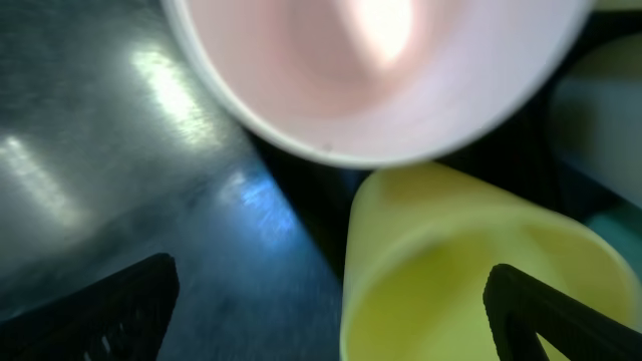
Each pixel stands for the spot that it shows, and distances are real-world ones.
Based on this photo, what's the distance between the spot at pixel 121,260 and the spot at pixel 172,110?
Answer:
Approx. 3.4 inches.
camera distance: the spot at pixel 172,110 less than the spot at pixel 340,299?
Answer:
Yep.
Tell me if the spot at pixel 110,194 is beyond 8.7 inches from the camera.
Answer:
Nope.
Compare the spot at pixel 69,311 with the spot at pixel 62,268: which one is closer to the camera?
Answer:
The spot at pixel 69,311.
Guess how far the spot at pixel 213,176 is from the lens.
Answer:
Approx. 6.5 inches.
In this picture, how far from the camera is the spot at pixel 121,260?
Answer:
Approx. 6.9 inches.
